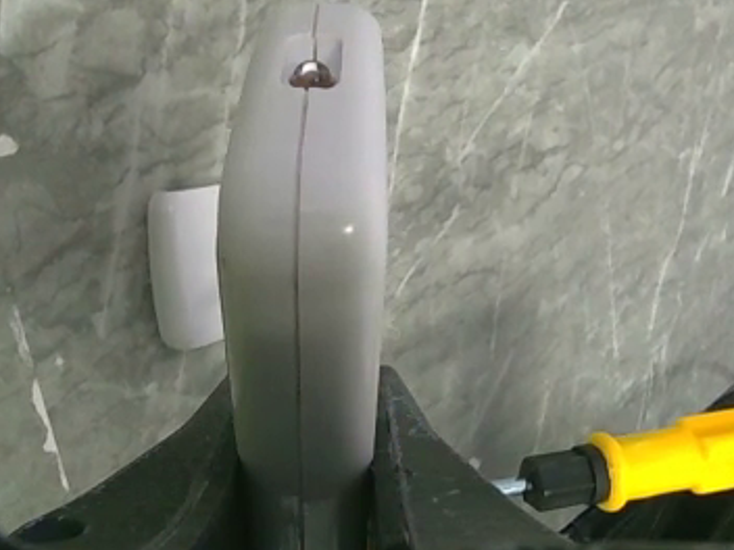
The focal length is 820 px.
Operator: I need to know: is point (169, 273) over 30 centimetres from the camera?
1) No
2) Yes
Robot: 1) No
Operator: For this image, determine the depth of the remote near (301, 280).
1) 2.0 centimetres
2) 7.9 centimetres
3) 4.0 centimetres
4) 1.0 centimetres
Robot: 2) 7.9 centimetres
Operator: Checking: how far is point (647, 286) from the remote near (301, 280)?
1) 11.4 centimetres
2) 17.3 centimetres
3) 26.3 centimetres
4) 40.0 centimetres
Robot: 4) 40.0 centimetres
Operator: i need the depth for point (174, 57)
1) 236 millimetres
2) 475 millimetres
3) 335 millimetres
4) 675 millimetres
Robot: 1) 236 millimetres
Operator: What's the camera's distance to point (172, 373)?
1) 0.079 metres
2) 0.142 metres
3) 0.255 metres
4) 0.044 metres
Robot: 3) 0.255 metres
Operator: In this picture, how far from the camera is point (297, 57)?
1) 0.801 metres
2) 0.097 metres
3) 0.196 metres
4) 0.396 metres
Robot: 2) 0.097 metres
